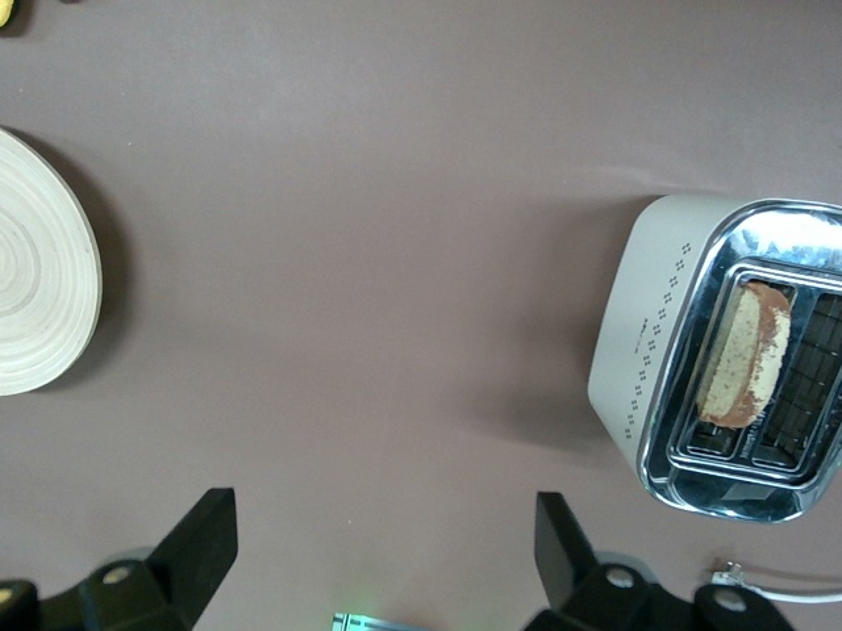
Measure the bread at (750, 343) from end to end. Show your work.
Actual size ≈ 10.1 cm
Endpoints: (724, 426), (769, 287)
Size in pixels = √((769 − 724)² + (426 − 287)²) = 146 px
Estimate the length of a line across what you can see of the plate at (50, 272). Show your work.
Actual size ≈ 22.7 cm
Endpoints: (51, 167), (51, 380)
Size in pixels = 380 − 167 = 213 px
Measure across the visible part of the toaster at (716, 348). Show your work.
Actual size ≈ 25.1 cm
Endpoints: (711, 514), (721, 199)
Size in pixels = √((721 − 711)² + (514 − 199)²) = 315 px
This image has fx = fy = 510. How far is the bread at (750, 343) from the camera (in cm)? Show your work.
Depth = focal length × actual size ÷ size in pixels = 510 × 10.1 ÷ 146 = 35.3 cm
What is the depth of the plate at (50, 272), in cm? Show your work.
Depth = focal length × actual size ÷ size in pixels = 510 × 22.7 ÷ 213 = 54.4 cm
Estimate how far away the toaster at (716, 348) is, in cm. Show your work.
Depth = focal length × actual size ÷ size in pixels = 510 × 25.1 ÷ 315 = 40.6 cm
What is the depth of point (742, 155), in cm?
50.1
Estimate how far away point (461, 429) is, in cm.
58.9
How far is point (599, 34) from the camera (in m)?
0.48
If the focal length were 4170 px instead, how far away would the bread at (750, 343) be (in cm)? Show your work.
Depth = focal length × actual size ÷ size in pixels = 4170 × 10.1 ÷ 146 = 288.5 cm
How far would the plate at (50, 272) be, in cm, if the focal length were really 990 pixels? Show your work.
Depth = focal length × actual size ÷ size in pixels = 990 × 22.7 ÷ 213 = 105.5 cm
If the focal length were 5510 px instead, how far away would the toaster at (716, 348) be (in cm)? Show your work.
Depth = focal length × actual size ÷ size in pixels = 5510 × 25.1 ÷ 315 = 439.1 cm
